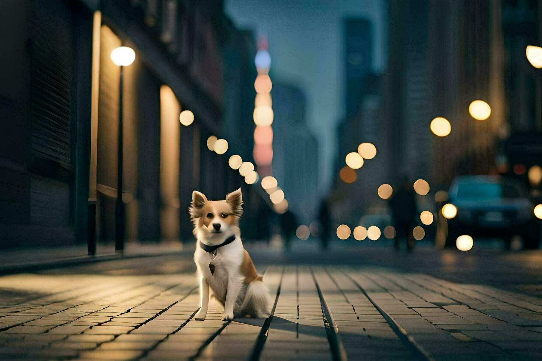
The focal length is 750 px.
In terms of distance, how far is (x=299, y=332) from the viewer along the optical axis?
5340 millimetres

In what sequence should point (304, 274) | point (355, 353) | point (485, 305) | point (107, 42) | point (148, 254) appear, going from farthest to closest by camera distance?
point (107, 42) → point (148, 254) → point (304, 274) → point (485, 305) → point (355, 353)

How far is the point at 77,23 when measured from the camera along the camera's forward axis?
19453mm

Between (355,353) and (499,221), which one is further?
(499,221)

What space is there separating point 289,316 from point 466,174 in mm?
66032

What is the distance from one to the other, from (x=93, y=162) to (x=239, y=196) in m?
15.6

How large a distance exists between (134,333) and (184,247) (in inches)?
1054

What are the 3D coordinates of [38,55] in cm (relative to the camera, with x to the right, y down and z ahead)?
(-498, -267, 1606)

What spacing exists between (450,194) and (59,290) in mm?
15982

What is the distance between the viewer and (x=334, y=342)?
4.92 m

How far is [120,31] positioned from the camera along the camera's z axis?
2364cm

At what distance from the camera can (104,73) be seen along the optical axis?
2305 cm

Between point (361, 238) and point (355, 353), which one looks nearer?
point (355, 353)

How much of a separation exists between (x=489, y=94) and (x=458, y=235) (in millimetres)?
42476

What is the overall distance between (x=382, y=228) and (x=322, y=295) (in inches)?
1873

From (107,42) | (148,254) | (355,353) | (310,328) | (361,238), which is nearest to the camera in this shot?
(355,353)

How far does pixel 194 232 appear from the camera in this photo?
5.98 m

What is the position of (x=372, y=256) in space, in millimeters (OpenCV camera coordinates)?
(2833, 2106, 20891)

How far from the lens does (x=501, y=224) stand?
2097 cm

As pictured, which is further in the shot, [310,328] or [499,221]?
[499,221]

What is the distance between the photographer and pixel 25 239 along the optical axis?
1547 cm

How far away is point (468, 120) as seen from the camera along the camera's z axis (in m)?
72.1

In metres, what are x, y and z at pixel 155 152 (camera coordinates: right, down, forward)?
(-4.85, -1.17, 31.64)
